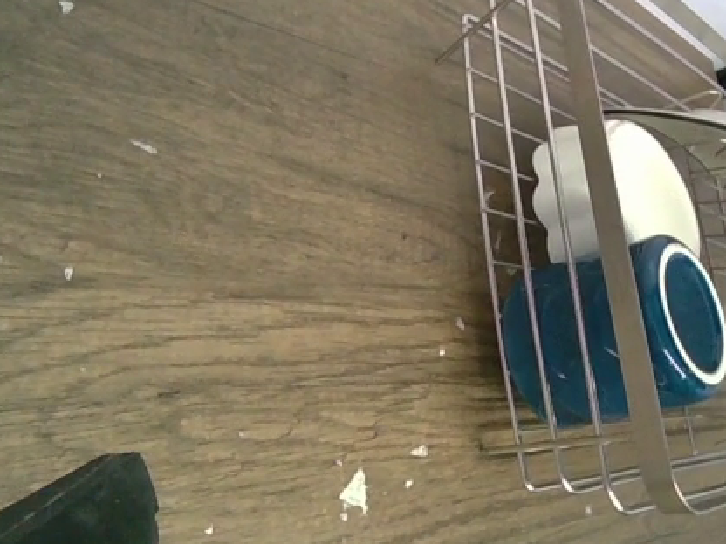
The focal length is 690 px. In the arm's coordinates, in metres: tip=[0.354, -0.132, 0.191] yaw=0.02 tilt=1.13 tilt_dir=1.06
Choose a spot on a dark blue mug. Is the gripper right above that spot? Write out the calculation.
Dark blue mug: at (686, 328)
Going straight down, the gripper lands at: (35, 540)
Error right in the picture ≈ 0.222 m
Error up in the picture ≈ 0.095 m
Picture right, in the arm's axes = (cos(yaw), sin(yaw)) = (cos(0.02), sin(0.02)) = (1.000, 0.020)
Picture up, in the arm's axes = (-sin(yaw), cos(yaw)) = (-0.020, 1.000)
Move = error right × picture right + error up × picture up = 0.222 × (1.000, 0.020) + 0.095 × (-0.020, 1.000) = (0.220, 0.099) m
Goal = tip + move = (0.354, -0.132) + (0.220, 0.099) = (0.574, -0.033) m
Length of the move = √(0.220² + 0.099²) = 0.241 m
Lined up (within 0.02 m)? 0.241 ≥ 0.02, so no
